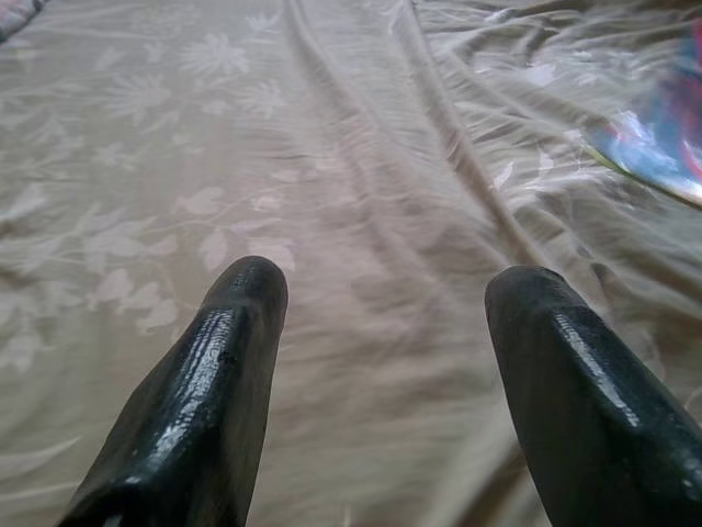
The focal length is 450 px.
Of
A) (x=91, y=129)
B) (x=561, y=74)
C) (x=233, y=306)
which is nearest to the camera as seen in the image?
(x=233, y=306)

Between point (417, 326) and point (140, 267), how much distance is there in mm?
202

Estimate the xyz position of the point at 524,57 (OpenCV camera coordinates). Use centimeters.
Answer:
(22.0, -25.9, 55.3)

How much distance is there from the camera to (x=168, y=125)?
16.96 inches

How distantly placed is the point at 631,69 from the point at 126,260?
0.61 m

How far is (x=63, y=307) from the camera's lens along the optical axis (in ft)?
0.98

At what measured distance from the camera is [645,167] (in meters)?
0.40

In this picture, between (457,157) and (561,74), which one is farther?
(561,74)

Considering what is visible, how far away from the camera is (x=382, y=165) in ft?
1.31

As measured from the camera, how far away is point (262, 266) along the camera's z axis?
10.0 centimetres

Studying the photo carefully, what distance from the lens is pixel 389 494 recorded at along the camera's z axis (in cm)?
23.8

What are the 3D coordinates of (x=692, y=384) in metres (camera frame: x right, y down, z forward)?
(0.217, 0.077, 0.278)

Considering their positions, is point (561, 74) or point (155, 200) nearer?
point (155, 200)

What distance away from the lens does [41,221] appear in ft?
1.13

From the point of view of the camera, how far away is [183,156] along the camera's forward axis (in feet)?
1.32

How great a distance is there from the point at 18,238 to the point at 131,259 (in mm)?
90

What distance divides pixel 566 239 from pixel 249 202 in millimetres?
253

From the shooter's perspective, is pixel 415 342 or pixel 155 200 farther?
pixel 155 200

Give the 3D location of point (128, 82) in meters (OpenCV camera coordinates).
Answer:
(-0.237, -0.194, 0.475)

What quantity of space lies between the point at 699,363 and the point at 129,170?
0.46 meters

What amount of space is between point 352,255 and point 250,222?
8.7 cm

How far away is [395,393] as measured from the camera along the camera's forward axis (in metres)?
0.27

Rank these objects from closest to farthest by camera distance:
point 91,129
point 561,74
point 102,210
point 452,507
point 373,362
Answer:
point 452,507 < point 373,362 < point 102,210 < point 91,129 < point 561,74
